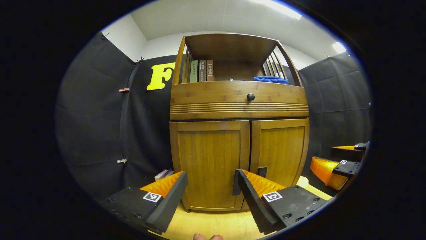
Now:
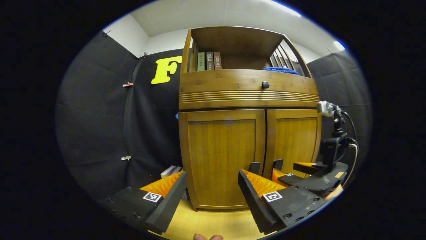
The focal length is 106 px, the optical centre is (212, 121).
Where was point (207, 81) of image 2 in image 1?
[196, 93]
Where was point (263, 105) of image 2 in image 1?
[248, 116]
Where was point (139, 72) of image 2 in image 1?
[136, 77]
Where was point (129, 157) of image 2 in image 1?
[124, 160]
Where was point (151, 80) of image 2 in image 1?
[147, 86]
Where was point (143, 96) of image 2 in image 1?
[138, 101]
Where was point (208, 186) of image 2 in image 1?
[198, 190]
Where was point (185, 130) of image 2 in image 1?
[175, 139]
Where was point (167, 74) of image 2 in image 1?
[162, 81]
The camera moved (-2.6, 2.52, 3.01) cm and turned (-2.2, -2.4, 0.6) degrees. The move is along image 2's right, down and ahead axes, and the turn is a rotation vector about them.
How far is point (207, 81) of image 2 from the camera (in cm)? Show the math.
In image 1: (196, 93)
Lens distortion: too large to triangulate
Estimated depth ≈ 32.9 cm
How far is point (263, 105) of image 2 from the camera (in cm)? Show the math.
In image 1: (248, 116)
Lens distortion: too large to triangulate
Estimated depth ≈ 30.3 cm
